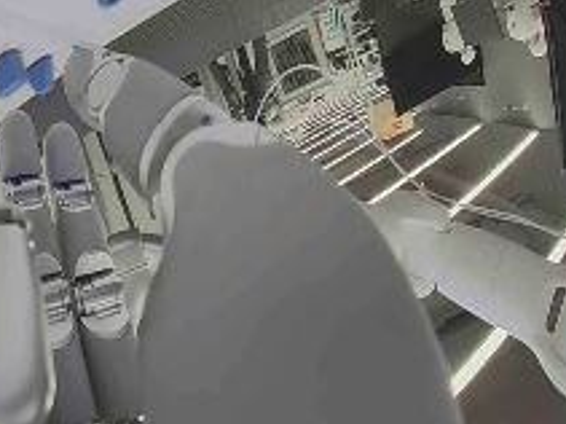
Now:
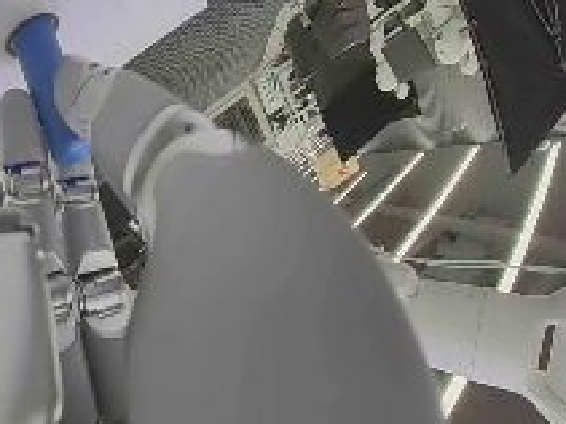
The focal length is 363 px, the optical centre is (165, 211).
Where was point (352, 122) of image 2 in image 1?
[412, 76]
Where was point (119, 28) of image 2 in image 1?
out of view
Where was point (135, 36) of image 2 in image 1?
out of view
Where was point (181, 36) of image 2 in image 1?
out of view
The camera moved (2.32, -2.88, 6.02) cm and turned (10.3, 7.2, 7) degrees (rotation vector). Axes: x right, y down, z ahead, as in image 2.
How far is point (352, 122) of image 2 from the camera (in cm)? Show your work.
In image 1: (412, 76)
Lens distortion: too large to triangulate
Depth by eye ≈ 268.3 cm
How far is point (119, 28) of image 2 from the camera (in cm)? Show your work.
In image 1: out of view, so can't triangulate
Depth by eye ≈ 17.3 cm
